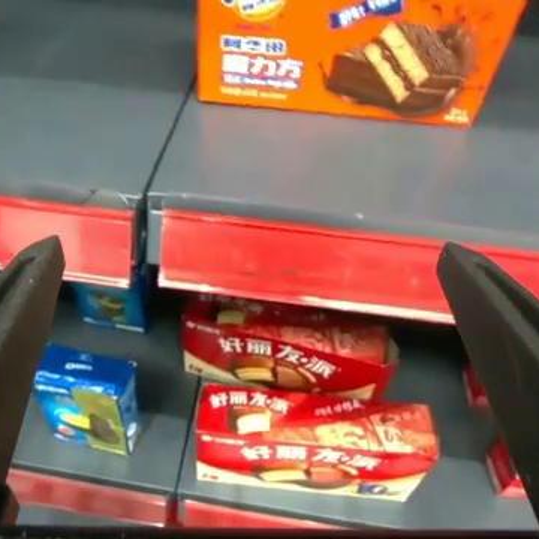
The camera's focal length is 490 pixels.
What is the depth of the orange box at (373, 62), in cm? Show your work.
True span: about 15.4 cm
Endpoints: (198, 62), (499, 62)
Apparent span = 499 - 198 = 301 px
Depth = focal length * true span / apparent span = 490 * 15.4 / 301 = 25.1 cm
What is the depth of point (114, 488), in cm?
50.5
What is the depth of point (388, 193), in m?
0.223
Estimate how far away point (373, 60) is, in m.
0.251
